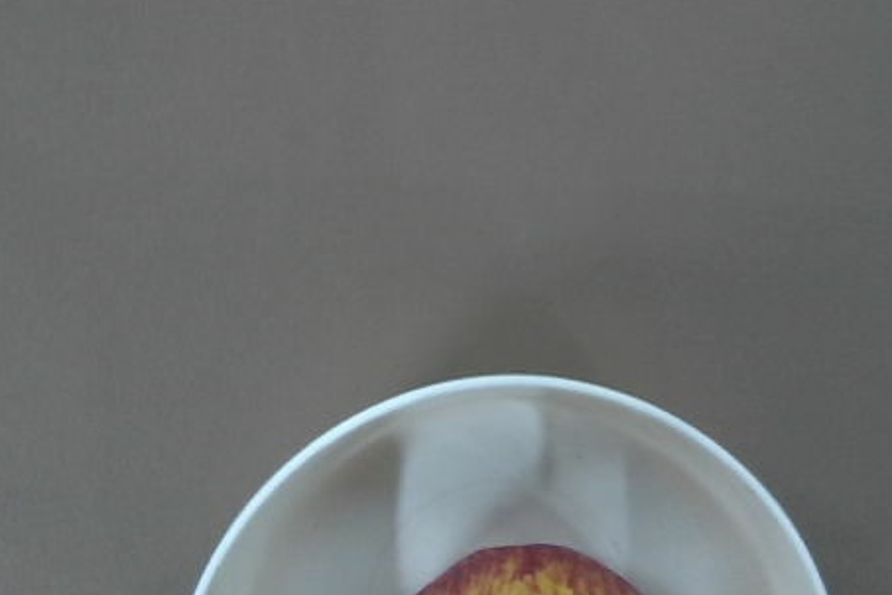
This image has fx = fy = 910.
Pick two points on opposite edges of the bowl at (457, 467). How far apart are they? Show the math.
Physical size ≈ 10.5 cm
Opposite edges: (231, 527), (792, 527)
Size in pixels = 792 - 231 = 561 px
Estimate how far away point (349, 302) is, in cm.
20.9
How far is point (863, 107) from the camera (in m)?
0.212
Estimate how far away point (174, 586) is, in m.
0.207
